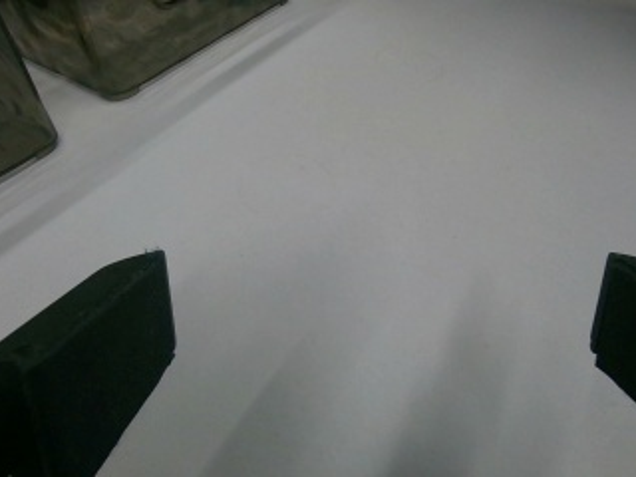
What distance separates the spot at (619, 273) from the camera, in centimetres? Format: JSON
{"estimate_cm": 7.5}
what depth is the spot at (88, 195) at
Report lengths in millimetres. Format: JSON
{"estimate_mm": 177}
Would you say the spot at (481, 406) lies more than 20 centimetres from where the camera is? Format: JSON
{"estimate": false}
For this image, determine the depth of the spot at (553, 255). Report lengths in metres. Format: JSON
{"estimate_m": 0.167}
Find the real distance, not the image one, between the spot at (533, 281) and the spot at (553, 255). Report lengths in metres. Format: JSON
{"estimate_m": 0.017}
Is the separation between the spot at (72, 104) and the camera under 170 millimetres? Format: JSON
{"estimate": false}
